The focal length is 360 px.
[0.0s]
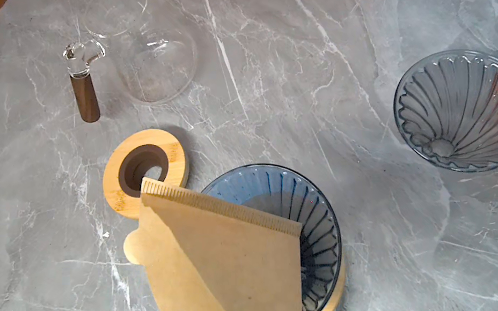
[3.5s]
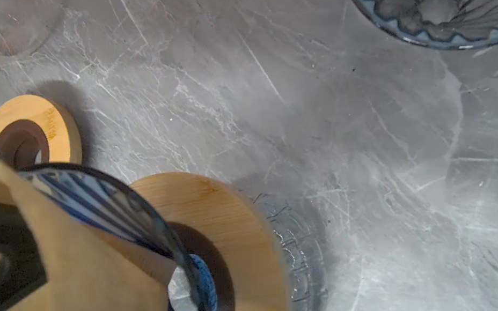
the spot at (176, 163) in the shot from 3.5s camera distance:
28 cm
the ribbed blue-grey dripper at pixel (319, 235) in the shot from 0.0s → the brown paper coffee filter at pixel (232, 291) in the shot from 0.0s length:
7 cm
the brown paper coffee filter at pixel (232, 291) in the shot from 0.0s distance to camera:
17 cm
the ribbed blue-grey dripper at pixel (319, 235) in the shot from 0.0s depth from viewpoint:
21 cm
